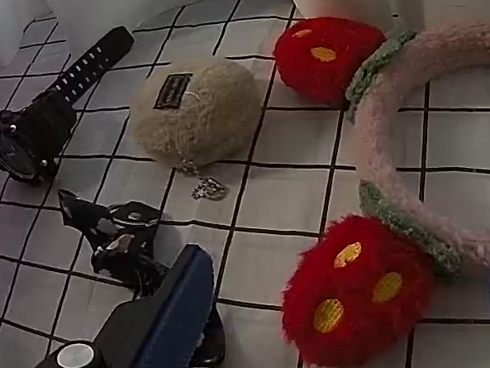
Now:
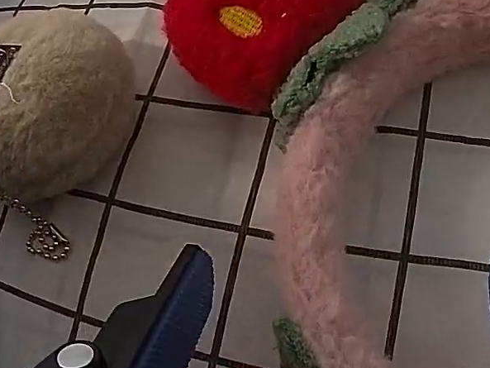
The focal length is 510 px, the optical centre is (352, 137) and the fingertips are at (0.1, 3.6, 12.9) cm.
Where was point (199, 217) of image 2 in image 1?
[306, 164]
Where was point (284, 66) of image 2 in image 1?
[350, 74]
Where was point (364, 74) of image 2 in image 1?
[390, 72]
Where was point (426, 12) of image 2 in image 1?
[420, 41]
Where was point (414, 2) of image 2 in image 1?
[414, 36]
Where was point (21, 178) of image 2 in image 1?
[199, 145]
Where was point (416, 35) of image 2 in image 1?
[415, 53]
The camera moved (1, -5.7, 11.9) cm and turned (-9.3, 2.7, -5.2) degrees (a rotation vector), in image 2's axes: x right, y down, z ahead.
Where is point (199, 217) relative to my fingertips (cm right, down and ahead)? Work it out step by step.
In image 1: (306, 164)
Lens distortion: small
Without the rotation = (306, 164) rotated by (9.3, -2.7, 5.2) degrees = (283, 76)
Shift in y = 76 - 217 = -141 px
Pixels from centre = 76 - 137 = -61 px
Depth = (focal length · move down - pixels from centre · move ahead) / shift = (510 · (-5.7) - (-61) · 11.9) / (-141) = (-2907 - (-725.9)) / (-141) = -2181.1 / (-141) = 15.5 cm
Right of the camera ≈ -4.9 cm
Down from the camera ≈ 2.5 cm
Offset = (right, down, depth) - fingertips = (-4.9, 2.5, 15.5) - (0.1, 3.6, 12.9) = (-5.0, -1.1, 2.6) cm
Is that point where the fingertips would close? no
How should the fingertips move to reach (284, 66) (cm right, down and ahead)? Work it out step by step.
In image 1: (350, 74)
Lens distortion: small
Without the rotation = (350, 74) rotated by (9.3, -2.7, 5.2) degrees = (335, -14)
Shift in y = -14 - 66 = -80 px
Pixels from centre = -14 - 137 = -151 px
Depth = (focal length · move down - pixels from centre · move ahead) / shift = (510 · (-5.7) - (-151) · 11.9) / (-80) = (-2907 - (-1796.9)) / (-80) = -1110.1 / (-80) = 13.9 cm
Right of the camera = (x - centre x) · depth / focal length = (284 - 352) · 13.9 / 510 = -1.9 cm
Down from the camera = (y - centre y) · depth / focal length = (66 - 137) · 13.9 / 510 = -1.9 cm
Offset = (right, down, depth) - fingertips = (-1.9, -1.9, 13.9) - (0.1, 3.6, 12.9) = (-2.0, -5.5, 1.0) cm
Is that point where the fingertips would close? no
